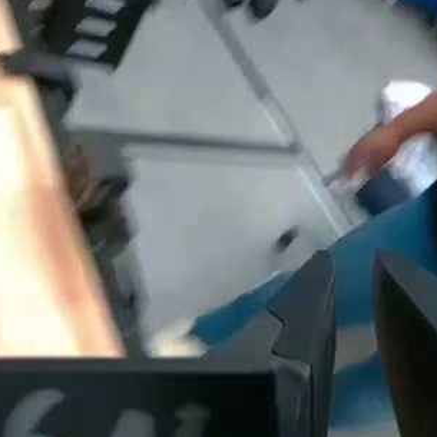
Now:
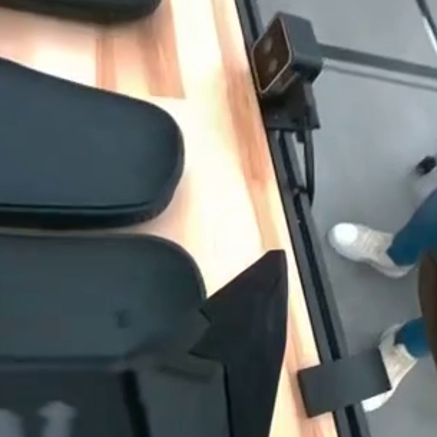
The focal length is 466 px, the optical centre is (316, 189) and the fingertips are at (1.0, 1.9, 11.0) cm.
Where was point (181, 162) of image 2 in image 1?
out of view
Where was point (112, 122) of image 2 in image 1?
out of view
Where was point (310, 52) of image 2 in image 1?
[118, 167]
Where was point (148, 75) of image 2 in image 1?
out of view
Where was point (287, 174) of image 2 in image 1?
[109, 287]
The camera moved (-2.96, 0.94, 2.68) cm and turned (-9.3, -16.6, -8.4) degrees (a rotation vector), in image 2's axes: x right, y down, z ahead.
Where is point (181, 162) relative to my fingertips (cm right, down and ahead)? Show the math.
Match in image 1: out of view, so can't triangulate
Depth by eye ≈ 25.7 cm
Right of the camera = (x − centre x) × depth / focal length = (181 − 316) × 25.7 / 466 = -7.4 cm
Down from the camera = (y − centre y) × depth / focal length = (162 − 189) × 25.7 / 466 = -1.5 cm
Offset = (right, down, depth) − fingertips = (-7.4, -1.5, 25.7) − (1.0, 1.9, 11.0) = (-8.4, -3.4, 14.7) cm
Between the fingers? no
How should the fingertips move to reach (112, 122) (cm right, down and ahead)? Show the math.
Match in image 1: out of view, so can't triangulate
Depth by eye ≈ 25.2 cm
Right of the camera = (x − centre x) × depth / focal length = (112 − 316) × 25.2 / 466 = -11.0 cm
Down from the camera = (y − centre y) × depth / focal length = (122 − 189) × 25.2 / 466 = -3.6 cm
Offset = (right, down, depth) − fingertips = (-11.0, -3.6, 25.2) − (1.0, 1.9, 11.0) = (-12.0, -5.5, 14.2) cm
Between the fingers? no
